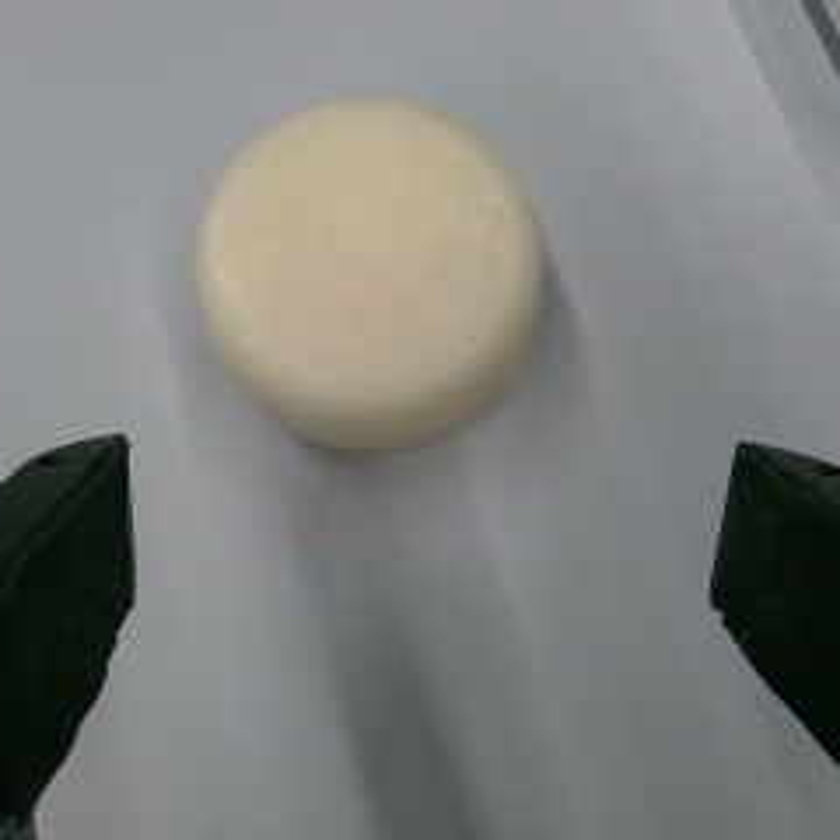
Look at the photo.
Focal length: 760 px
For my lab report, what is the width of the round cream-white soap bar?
Roughly 6.1 cm.
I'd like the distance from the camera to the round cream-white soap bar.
Approximately 13.6 cm.
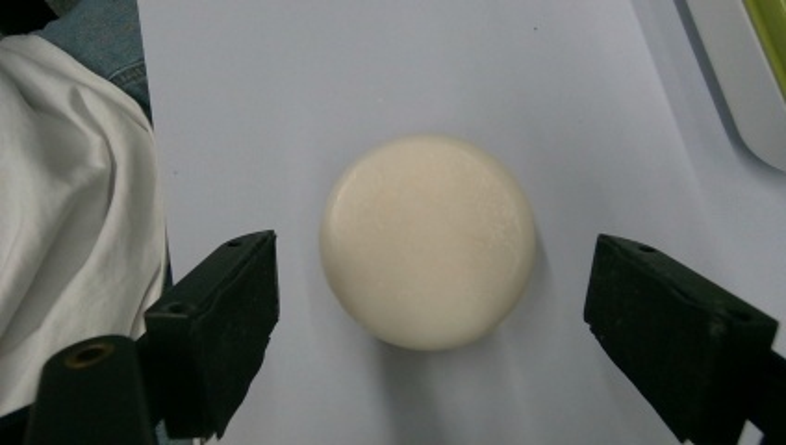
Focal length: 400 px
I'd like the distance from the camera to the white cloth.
Approximately 23.6 cm.
